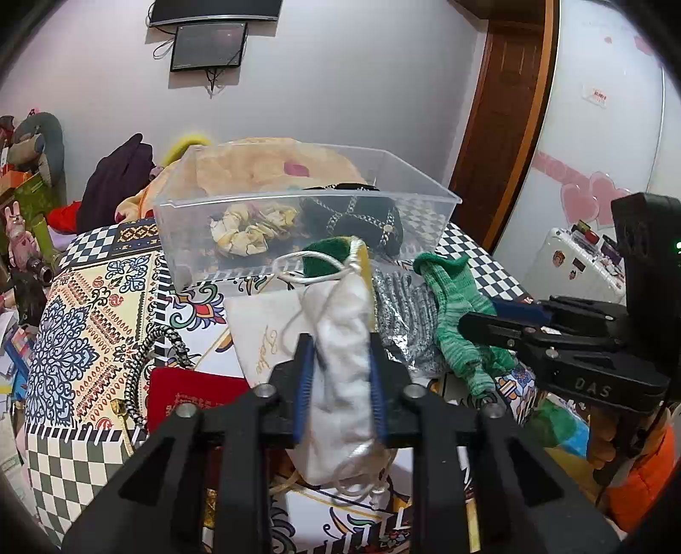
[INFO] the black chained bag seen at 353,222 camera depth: 20 cm
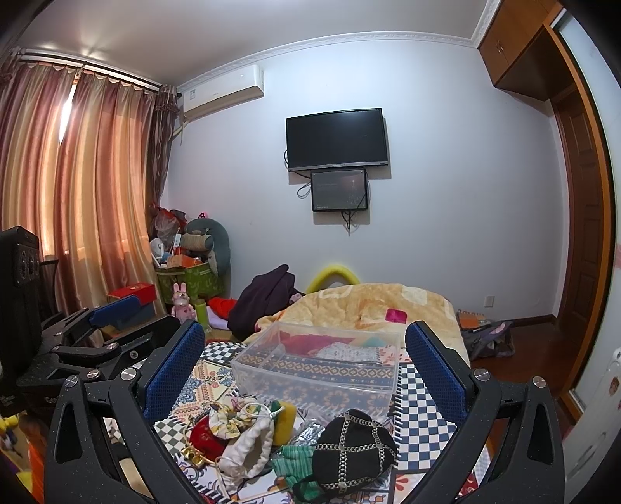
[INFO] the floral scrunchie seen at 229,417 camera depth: 29 cm
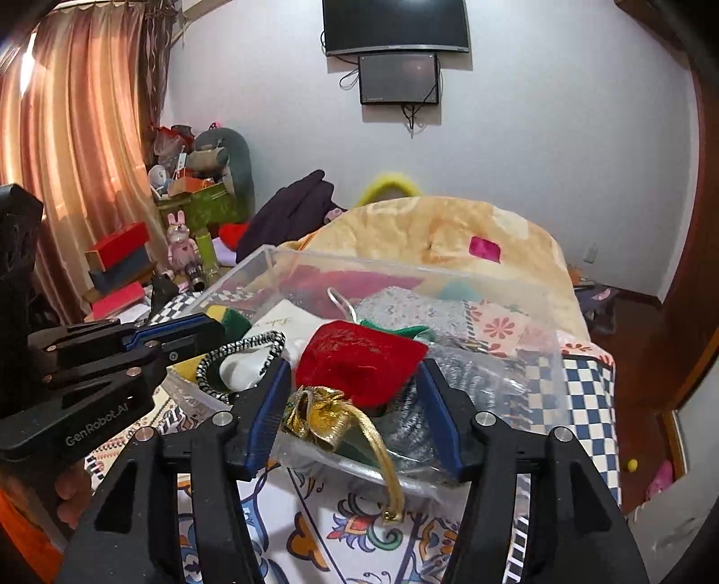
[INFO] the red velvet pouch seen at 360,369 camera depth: 13 cm
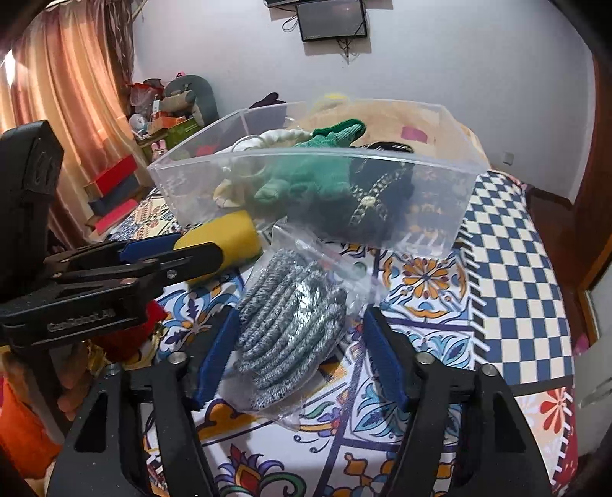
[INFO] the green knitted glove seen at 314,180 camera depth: 13 cm
